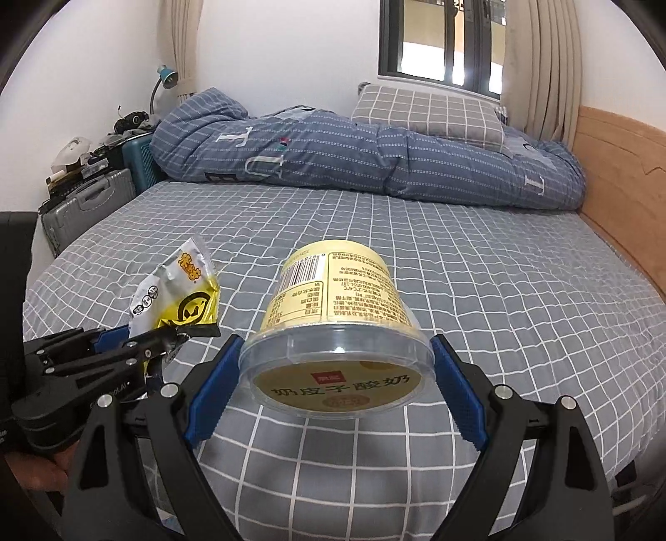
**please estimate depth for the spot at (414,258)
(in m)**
0.486

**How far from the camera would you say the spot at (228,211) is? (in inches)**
25.9

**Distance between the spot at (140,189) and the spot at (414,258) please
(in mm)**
1149

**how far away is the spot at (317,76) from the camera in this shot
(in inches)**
37.7

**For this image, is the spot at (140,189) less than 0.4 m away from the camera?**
no

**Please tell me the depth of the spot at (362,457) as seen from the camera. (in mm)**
184

